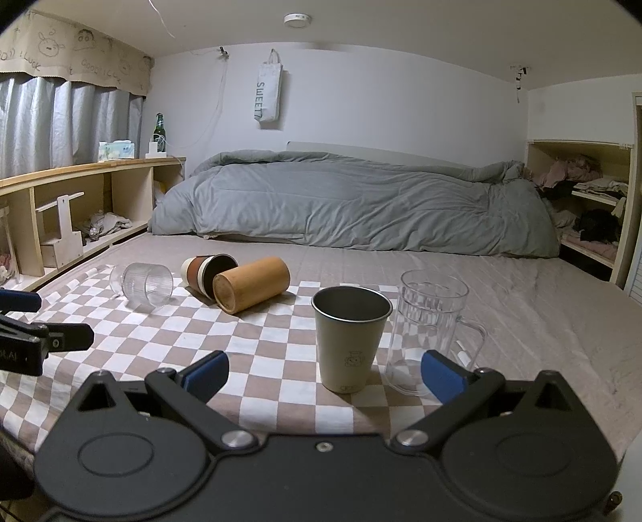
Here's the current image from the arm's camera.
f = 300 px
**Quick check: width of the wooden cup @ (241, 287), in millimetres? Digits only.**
64

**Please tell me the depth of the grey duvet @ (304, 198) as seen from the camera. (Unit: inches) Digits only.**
44.7

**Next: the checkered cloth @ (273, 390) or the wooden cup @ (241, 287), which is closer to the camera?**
checkered cloth

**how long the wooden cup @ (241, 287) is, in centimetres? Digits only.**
13.2

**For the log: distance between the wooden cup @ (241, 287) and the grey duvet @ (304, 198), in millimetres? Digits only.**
766

